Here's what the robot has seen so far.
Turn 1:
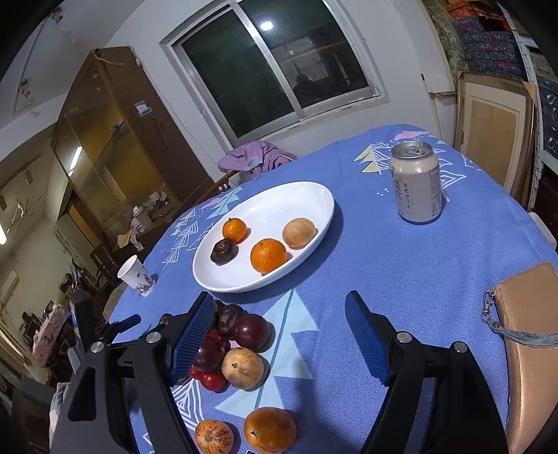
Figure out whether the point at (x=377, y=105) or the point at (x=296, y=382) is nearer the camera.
point at (x=296, y=382)
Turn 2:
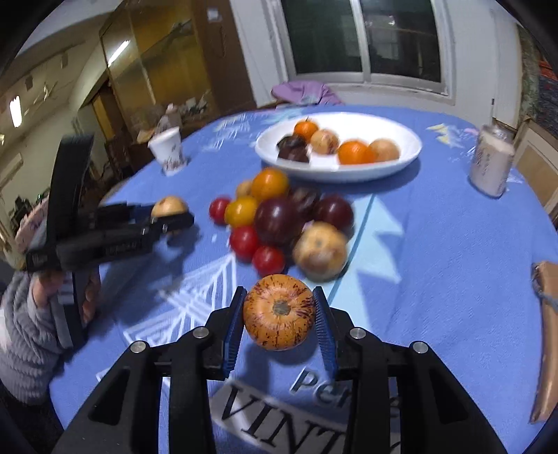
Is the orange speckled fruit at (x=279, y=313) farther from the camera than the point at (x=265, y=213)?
no
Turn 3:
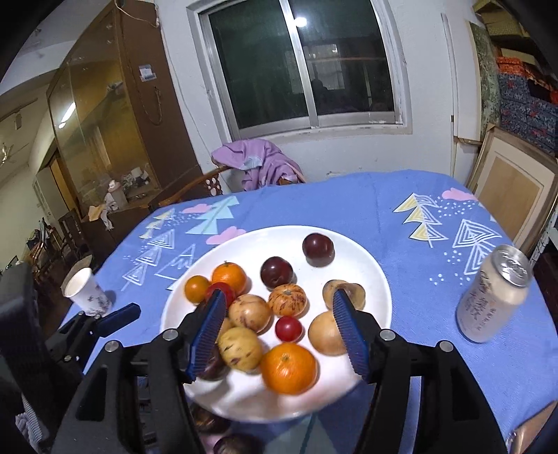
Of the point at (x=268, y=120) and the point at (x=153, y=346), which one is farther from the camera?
point at (x=268, y=120)
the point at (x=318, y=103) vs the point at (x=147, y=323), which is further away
point at (x=318, y=103)
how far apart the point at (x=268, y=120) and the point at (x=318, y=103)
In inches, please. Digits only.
13.8
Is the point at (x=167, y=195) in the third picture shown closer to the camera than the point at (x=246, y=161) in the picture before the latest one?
no
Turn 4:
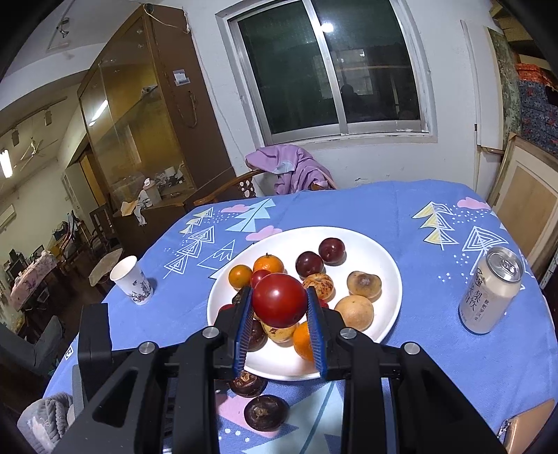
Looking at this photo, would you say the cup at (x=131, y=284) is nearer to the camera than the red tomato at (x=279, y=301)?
no
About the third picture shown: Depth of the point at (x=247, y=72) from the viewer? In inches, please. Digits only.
42.0
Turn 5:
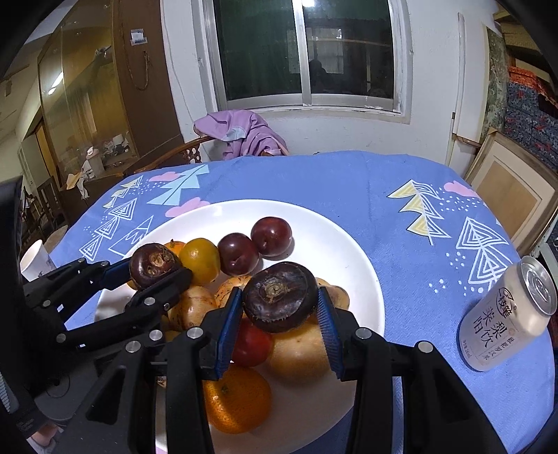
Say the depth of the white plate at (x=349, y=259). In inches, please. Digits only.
7.1
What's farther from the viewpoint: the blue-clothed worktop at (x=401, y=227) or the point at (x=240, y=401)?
blue-clothed worktop at (x=401, y=227)
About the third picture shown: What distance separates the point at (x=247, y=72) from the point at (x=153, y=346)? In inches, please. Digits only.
59.1
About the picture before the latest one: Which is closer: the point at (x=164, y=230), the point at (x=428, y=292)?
point at (x=428, y=292)
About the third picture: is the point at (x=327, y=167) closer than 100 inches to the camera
yes
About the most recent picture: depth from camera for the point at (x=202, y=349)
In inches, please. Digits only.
2.7
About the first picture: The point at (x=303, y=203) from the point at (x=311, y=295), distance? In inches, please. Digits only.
7.5
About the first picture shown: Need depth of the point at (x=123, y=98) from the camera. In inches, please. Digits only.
33.5
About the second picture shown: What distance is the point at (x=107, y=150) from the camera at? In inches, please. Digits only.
55.3
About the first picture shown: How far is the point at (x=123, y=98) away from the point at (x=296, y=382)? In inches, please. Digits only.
61.6
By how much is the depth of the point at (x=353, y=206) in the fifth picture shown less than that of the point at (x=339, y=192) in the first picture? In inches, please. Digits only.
3.8
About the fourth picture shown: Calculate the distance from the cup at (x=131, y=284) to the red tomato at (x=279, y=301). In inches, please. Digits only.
14.7
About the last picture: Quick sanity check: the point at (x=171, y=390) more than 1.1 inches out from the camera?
yes
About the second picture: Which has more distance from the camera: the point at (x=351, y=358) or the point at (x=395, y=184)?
point at (x=395, y=184)
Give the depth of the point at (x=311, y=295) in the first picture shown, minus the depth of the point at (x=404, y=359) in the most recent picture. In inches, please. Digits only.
6.9
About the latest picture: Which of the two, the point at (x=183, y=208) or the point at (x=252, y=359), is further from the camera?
point at (x=183, y=208)
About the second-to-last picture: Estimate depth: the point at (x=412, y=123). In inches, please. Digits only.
39.4
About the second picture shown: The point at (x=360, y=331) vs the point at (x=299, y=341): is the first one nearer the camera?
yes
